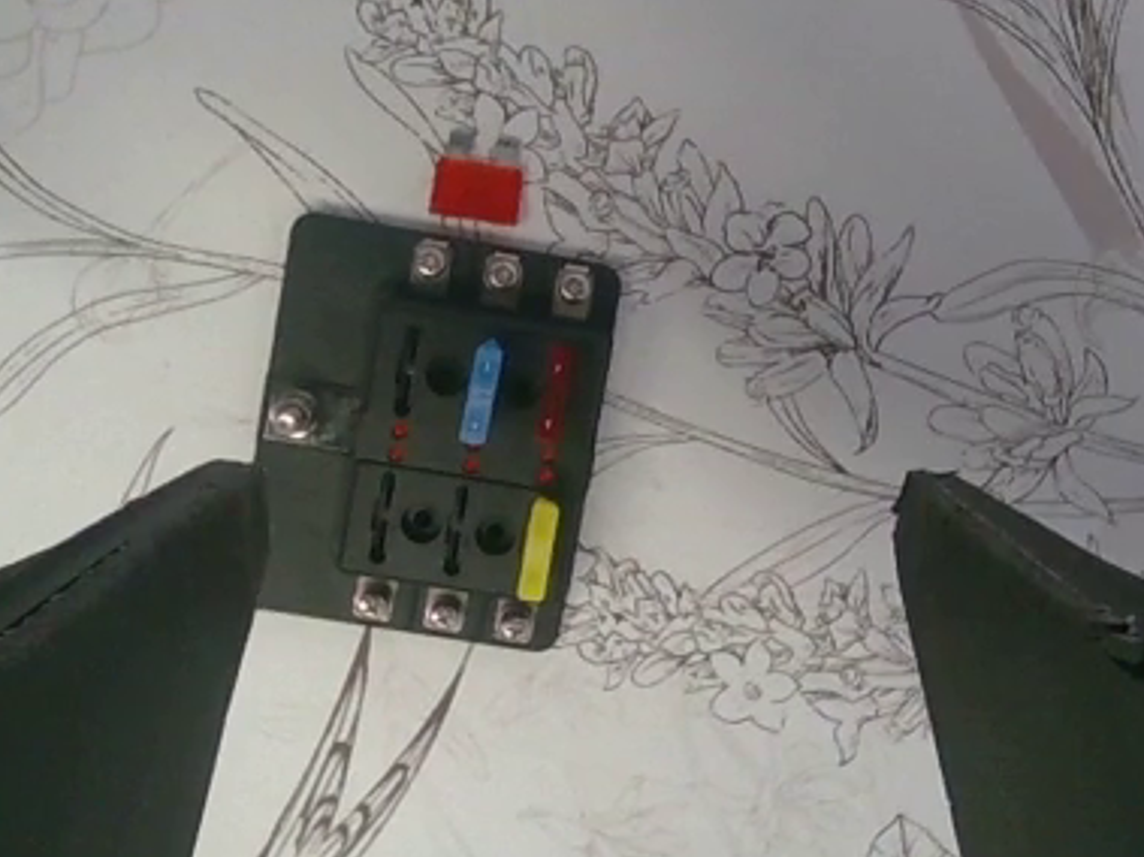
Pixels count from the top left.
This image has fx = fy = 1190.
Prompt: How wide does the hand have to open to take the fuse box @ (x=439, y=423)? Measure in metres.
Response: 0.071 metres

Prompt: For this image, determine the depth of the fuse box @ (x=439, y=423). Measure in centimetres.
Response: 23.8 centimetres

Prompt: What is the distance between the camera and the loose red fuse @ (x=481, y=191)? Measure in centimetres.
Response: 25.3 centimetres

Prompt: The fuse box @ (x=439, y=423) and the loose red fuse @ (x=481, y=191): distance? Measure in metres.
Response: 0.051 metres

